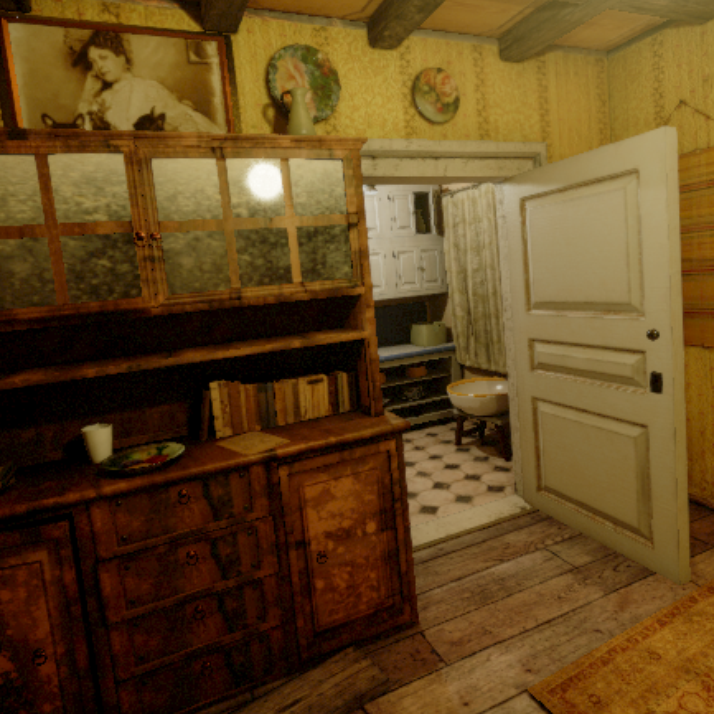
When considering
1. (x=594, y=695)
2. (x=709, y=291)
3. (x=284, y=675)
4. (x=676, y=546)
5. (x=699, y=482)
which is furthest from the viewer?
(x=699, y=482)

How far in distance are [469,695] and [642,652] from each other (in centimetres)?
73

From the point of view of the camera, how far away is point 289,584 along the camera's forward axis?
2.22 metres

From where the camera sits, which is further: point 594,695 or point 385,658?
point 385,658

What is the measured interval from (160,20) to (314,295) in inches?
56.7

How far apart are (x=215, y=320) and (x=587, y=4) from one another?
2.34 meters

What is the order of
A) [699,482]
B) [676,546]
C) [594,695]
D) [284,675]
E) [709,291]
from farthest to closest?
[699,482] > [709,291] > [676,546] > [284,675] > [594,695]

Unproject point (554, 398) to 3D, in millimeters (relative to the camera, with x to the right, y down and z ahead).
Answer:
(1169, 235, 3063)

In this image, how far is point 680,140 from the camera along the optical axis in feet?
9.70

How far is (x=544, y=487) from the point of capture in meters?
3.28

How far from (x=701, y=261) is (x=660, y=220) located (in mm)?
941

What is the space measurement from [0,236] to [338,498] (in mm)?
1573

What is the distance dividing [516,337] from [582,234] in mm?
824

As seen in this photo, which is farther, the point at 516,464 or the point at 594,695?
the point at 516,464

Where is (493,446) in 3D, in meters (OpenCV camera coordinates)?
(1.23, 0.78, 4.70)

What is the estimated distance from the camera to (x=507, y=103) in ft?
10.0

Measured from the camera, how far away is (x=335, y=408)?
101 inches

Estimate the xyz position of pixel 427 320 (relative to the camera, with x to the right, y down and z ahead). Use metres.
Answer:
(0.83, -0.43, 6.00)

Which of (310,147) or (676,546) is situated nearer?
(310,147)

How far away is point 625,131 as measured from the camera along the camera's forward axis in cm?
328

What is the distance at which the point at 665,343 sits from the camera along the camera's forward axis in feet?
7.65

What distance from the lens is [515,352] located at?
3335 millimetres

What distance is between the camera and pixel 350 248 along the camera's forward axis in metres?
2.31
